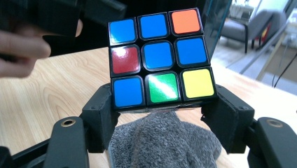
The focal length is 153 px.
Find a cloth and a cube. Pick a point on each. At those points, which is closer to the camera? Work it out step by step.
Cloth: pixel (165, 141), depth ≈ 16.3 cm
Cube: pixel (159, 59), depth ≈ 8.0 cm
Comparison: 8.0 < 16.3
Closer: cube
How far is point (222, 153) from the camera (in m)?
0.224
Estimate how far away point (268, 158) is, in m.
0.047
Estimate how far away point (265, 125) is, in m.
0.058
